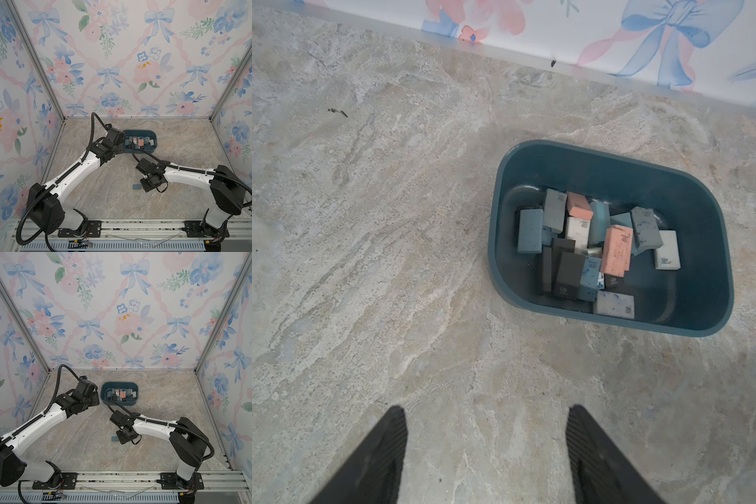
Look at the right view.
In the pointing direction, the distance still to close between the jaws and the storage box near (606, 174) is twenty-six centimetres.
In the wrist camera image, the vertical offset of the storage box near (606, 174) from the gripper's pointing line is two centimetres up.
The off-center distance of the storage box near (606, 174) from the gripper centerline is thirteen centimetres to the right.
